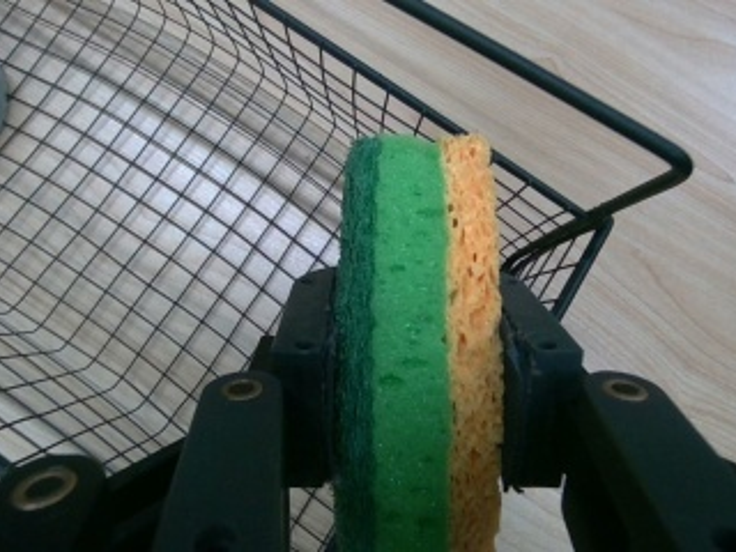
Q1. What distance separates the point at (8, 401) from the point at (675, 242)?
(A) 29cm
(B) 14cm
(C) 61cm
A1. (A)

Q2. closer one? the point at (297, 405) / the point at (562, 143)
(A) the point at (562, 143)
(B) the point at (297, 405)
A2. (B)

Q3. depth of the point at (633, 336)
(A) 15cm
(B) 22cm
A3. (B)

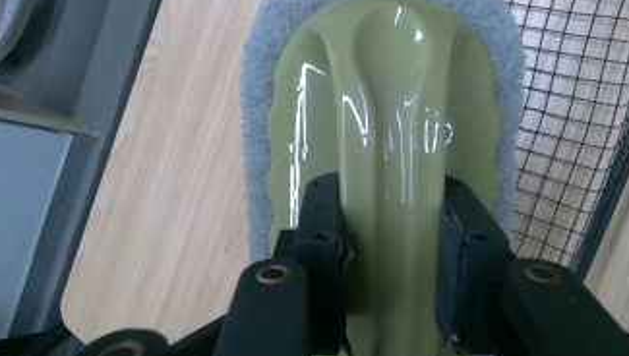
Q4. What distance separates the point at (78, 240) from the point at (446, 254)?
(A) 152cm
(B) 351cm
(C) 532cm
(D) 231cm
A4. (A)

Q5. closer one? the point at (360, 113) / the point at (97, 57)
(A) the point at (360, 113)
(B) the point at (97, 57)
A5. (A)

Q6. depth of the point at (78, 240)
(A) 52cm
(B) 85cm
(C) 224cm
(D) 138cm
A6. (D)

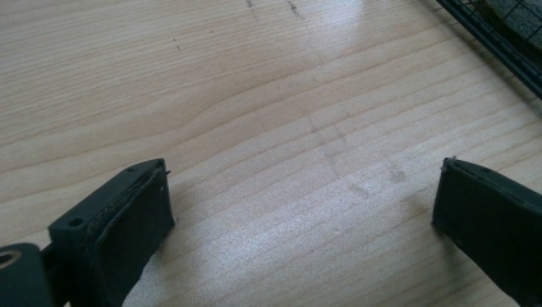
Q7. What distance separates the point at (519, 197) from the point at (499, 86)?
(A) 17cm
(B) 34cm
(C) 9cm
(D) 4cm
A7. (C)

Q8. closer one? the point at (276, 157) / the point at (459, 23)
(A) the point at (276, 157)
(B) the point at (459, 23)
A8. (A)

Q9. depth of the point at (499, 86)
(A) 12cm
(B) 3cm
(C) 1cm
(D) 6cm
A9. (A)

